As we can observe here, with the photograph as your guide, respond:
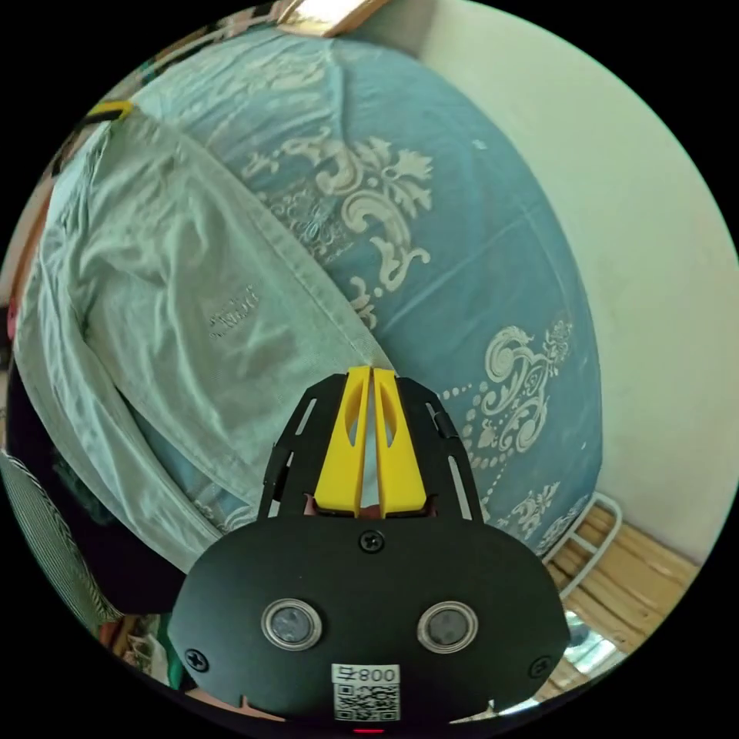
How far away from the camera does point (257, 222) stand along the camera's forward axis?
0.192 metres

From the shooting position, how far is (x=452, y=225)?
25.1 centimetres

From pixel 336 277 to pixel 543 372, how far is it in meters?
0.413

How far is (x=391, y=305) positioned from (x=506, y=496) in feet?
1.562

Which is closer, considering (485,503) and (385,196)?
(385,196)

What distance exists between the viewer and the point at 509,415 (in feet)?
1.110

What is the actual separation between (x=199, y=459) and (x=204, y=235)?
0.284 m

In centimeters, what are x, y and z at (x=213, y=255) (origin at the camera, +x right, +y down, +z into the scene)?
(-18.5, -13.8, 18.5)

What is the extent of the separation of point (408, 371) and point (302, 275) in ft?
0.578

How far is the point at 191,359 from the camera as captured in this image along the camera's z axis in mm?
201

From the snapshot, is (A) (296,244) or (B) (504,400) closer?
(A) (296,244)

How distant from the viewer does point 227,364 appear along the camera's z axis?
8.65 inches

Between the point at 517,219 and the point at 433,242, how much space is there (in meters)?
0.205

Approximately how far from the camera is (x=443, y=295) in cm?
26.9

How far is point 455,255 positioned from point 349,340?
0.632 ft

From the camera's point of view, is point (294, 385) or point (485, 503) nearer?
point (294, 385)

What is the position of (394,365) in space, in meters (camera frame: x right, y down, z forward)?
(0.027, -0.013, 0.271)

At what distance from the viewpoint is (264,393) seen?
0.786 ft

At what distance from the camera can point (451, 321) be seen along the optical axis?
27.8 centimetres

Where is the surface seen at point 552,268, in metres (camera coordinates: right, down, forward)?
(0.362, -0.216, 0.309)

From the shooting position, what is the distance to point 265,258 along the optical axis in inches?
8.12
